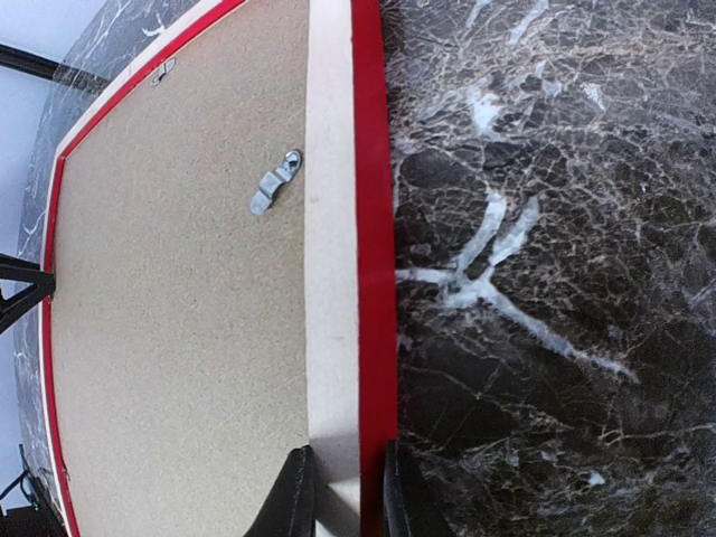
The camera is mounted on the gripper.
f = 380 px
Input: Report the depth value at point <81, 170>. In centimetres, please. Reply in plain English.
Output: In this image, the depth of point <81, 170> is roughly 24.6 centimetres.
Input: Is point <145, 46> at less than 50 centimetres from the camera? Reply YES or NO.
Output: YES
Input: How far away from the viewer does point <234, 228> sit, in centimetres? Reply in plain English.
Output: From the viewpoint of this photo, point <234, 228> is 13.0 centimetres away.
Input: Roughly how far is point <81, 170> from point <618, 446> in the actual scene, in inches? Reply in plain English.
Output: Point <618, 446> lies at a distance from point <81, 170> of about 13.7 inches.
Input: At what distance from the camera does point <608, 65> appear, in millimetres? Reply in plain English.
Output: Point <608, 65> has a depth from the camera of 74 millimetres.
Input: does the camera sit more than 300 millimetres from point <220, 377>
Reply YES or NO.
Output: NO
